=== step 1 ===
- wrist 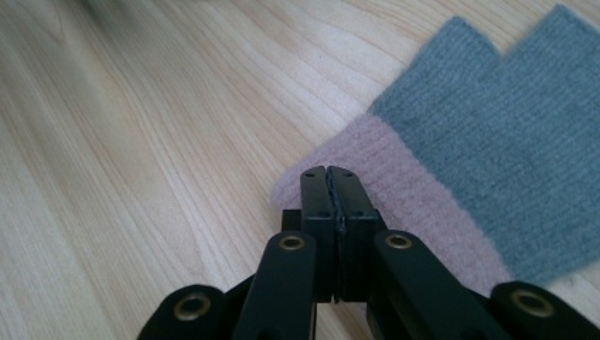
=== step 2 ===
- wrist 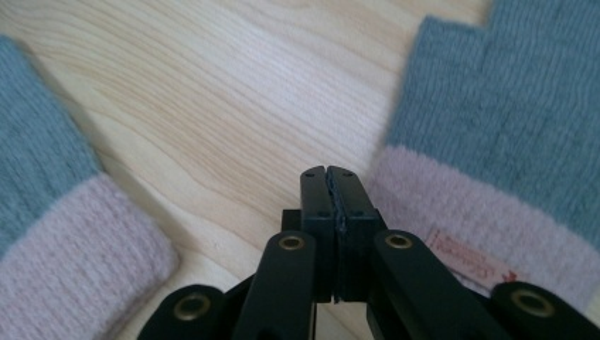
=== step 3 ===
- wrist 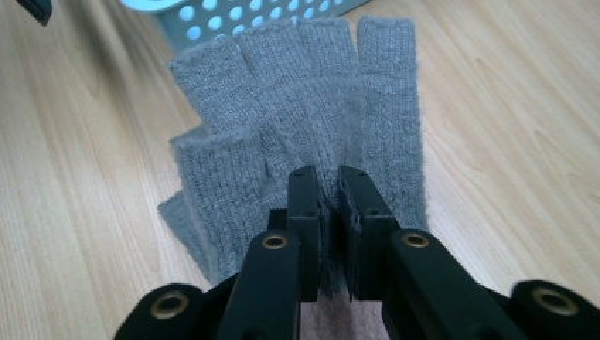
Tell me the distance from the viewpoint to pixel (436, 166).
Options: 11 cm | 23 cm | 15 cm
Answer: 23 cm
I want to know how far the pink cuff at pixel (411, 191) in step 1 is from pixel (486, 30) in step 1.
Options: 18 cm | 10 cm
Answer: 10 cm
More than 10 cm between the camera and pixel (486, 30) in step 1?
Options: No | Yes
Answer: Yes
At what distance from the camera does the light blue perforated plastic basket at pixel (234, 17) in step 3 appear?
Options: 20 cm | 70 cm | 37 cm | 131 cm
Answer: 20 cm
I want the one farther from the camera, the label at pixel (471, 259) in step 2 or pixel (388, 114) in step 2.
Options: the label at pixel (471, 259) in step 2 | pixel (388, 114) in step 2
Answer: pixel (388, 114) in step 2
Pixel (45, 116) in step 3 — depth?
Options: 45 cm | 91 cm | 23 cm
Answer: 23 cm
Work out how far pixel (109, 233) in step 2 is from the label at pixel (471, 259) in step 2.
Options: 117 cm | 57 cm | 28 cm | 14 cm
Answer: 14 cm
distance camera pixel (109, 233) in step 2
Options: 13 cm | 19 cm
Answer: 13 cm
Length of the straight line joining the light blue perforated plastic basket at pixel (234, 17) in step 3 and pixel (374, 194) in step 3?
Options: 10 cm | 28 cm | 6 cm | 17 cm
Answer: 17 cm
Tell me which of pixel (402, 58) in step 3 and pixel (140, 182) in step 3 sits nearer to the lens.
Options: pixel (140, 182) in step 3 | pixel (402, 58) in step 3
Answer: pixel (402, 58) in step 3
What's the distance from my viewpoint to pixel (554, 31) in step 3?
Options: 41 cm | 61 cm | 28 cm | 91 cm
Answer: 28 cm
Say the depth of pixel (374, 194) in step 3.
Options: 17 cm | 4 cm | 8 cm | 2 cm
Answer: 8 cm
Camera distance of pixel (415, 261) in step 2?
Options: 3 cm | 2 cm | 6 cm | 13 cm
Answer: 6 cm
